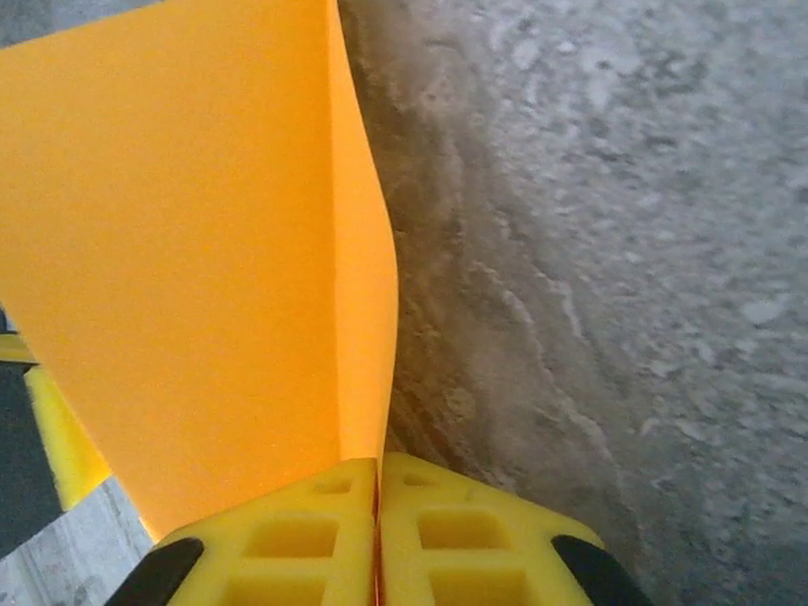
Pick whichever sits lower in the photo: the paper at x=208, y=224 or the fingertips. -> The fingertips are lower in the photo.
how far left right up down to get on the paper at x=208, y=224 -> Translate 31 mm to the left and 40 mm up.
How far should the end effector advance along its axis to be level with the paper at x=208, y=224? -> About 23 mm along the axis.
